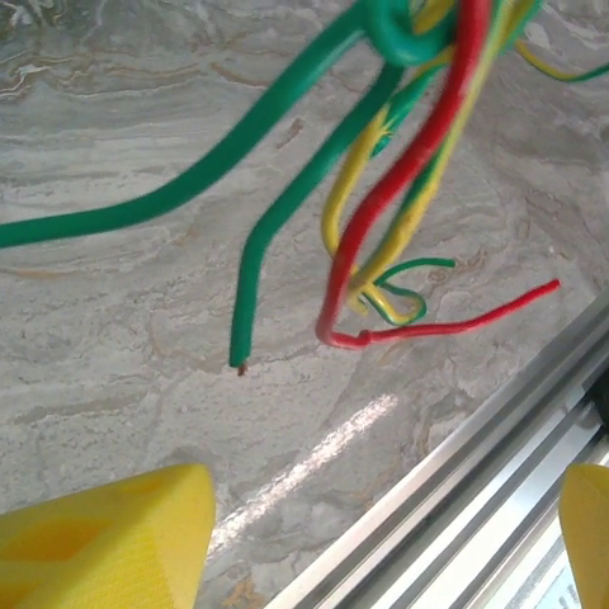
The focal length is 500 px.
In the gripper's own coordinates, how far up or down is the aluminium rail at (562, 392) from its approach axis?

Down 13.9 cm.

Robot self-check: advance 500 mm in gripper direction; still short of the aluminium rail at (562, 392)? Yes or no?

No.

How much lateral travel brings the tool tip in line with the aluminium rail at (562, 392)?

Right 12.8 cm.

